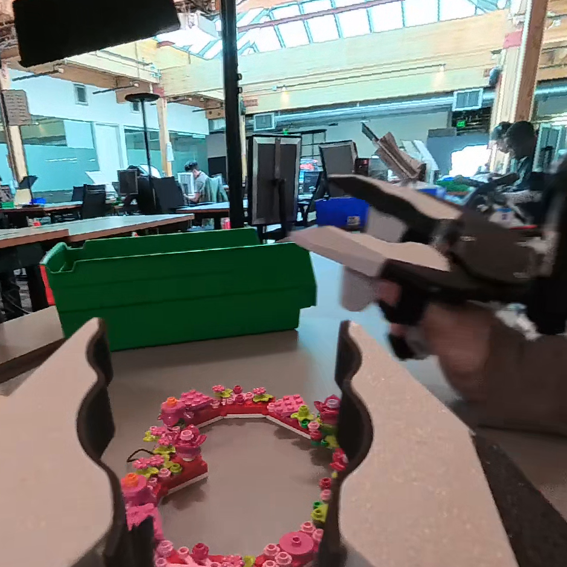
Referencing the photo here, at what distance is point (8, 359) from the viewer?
0.490 metres

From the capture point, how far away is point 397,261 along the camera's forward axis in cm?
32.5

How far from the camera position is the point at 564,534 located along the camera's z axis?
0.073 metres

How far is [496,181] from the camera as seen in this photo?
3983 mm

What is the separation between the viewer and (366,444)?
0.089 m

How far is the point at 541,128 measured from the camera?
167.00 inches

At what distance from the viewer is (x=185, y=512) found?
0.803ft

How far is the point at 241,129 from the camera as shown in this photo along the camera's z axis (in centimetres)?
175.3
